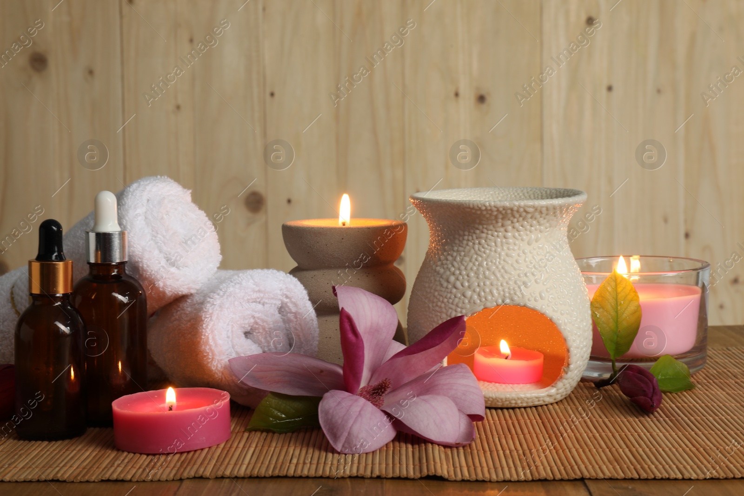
### How far is it from the ceramic oil burner seen at column 506, row 282 over to the surface at column 294, row 320?
Around 11 centimeters, point to point.

### I want to know how far the white terry towel seen at column 232, row 328 is from the camera.
49 centimeters.

### Distance from the pink magnolia flower seen at column 377, row 379 to the amber glass dropper bottle seen at column 110, row 316?
About 13 centimeters apart.

### What depth would a depth sensor at the camera report for the amber glass dropper bottle seen at column 110, row 316?
Roughly 48 centimeters from the viewpoint.

### Tell me how far into the scene the ceramic oil burner seen at column 506, row 282 sits, measured from the camera.
Maybe 51 centimeters.

### The surface at column 46, row 336 from the white terry towel seen at column 232, row 328, distance?
It's about 9 centimeters.

